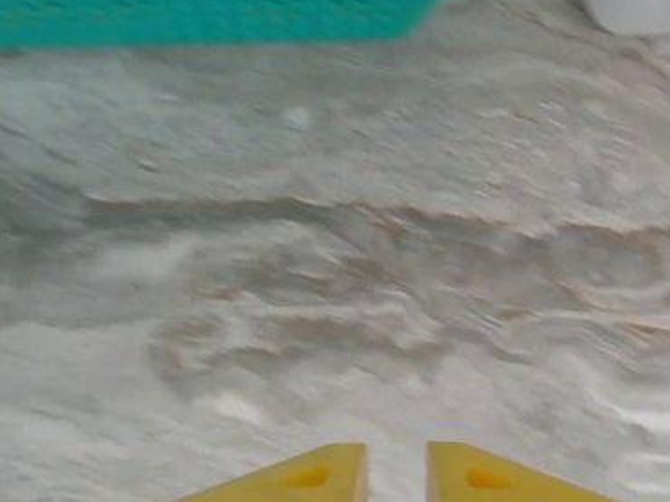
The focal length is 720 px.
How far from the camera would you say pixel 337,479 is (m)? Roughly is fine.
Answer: Approx. 0.08 m.
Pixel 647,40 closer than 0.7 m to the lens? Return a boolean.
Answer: True
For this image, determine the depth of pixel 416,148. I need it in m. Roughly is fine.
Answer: Approx. 0.29 m.
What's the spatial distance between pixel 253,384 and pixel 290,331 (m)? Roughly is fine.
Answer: Approx. 0.02 m.
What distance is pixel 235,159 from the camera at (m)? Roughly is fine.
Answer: Approx. 0.28 m.
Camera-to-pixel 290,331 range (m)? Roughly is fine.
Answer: Approx. 0.26 m.
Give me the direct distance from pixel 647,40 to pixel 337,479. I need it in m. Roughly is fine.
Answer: Approx. 0.29 m.
